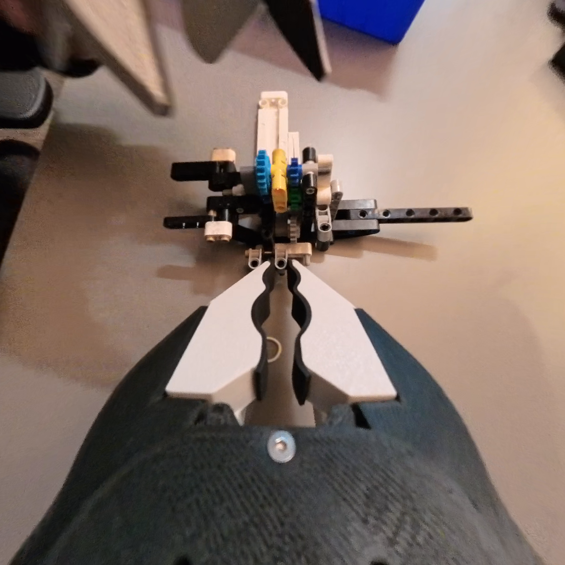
Does the point at (390, 347) or the point at (195, 265) sit farther from the camera? The point at (195, 265) is deeper.
What's the distance from my viewpoint to the point at (23, 60)? About 5.1 inches from the camera.
Less than 20 inches from the camera: is that where the point at (132, 111) is? Write 1 for yes and 0 for no. 1
Please report the distance between the lens and the point at (132, 120). About 7.3 inches.
Who's farther from the camera here, the point at (121, 138) or the point at (212, 322)? That's the point at (121, 138).
What's the 3D distance the point at (195, 265) to the point at (390, 347)? About 5.2 inches, straight-line.
